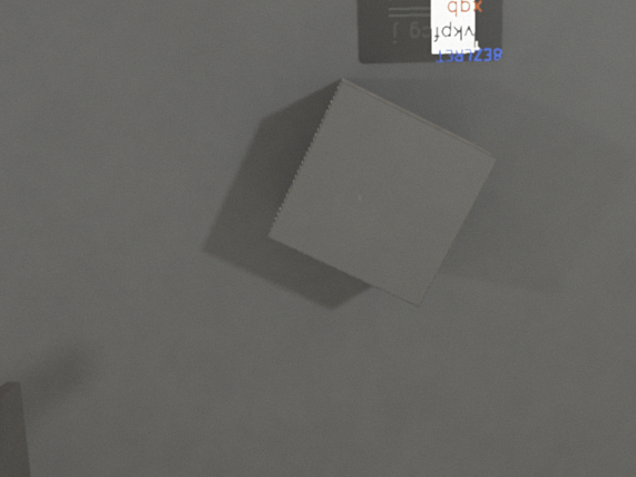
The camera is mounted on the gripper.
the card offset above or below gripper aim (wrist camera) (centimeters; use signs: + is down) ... -7.9
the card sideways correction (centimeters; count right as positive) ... 4.5
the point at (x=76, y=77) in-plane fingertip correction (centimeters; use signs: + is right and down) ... (-16.7, -4.2)
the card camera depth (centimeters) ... 40.6
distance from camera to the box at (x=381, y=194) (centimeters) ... 35.0
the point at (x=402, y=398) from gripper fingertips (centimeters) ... 36.1
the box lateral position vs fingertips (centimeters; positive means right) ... 1.4
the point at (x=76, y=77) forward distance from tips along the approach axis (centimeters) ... 32.1
